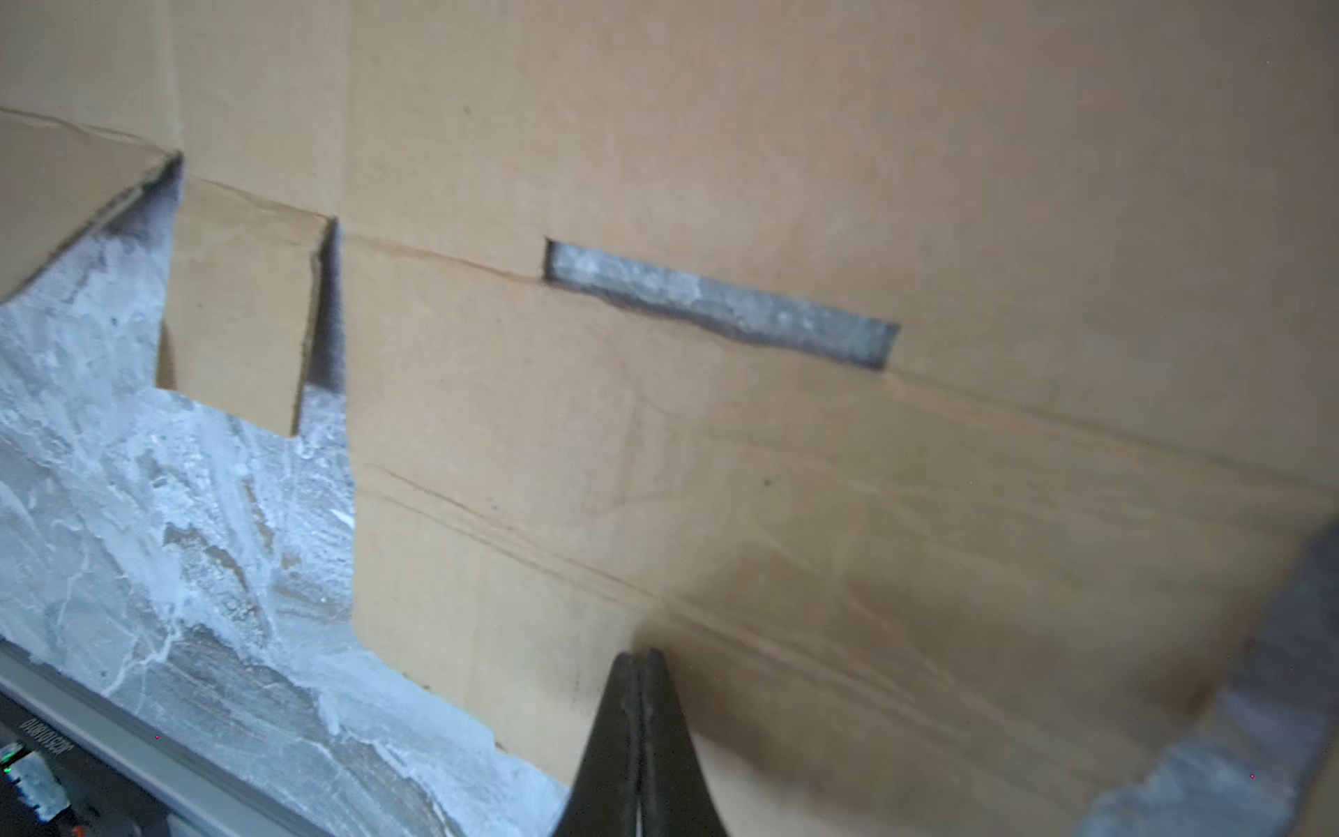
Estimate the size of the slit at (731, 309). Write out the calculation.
Actual size ≈ 6.0 cm
Edge pixels: (544, 264), (891, 349)
Size in pixels = √((891 − 544)² + (349 − 264)²) = 357 px
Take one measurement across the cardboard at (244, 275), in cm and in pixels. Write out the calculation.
Actual size ≈ 5.2 cm
Edge pixels: (225, 411), (255, 198)
Size in pixels = √((255 − 225)² + (411 − 198)²) = 215 px
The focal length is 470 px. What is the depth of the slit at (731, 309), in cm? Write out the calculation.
Depth = focal length × actual size ÷ size in pixels = 470 × 6.0 ÷ 357 = 7.9 cm
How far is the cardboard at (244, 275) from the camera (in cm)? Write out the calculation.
Depth = focal length × actual size ÷ size in pixels = 470 × 5.2 ÷ 215 = 11.4 cm
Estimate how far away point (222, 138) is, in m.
0.11
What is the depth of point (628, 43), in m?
0.07
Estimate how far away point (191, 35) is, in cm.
10.4
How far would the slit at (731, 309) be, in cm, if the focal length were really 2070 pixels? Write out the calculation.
Depth = focal length × actual size ÷ size in pixels = 2070 × 6.0 ÷ 357 = 34.8 cm
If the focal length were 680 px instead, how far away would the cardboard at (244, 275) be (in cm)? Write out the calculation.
Depth = focal length × actual size ÷ size in pixels = 680 × 5.2 ÷ 215 = 16.4 cm
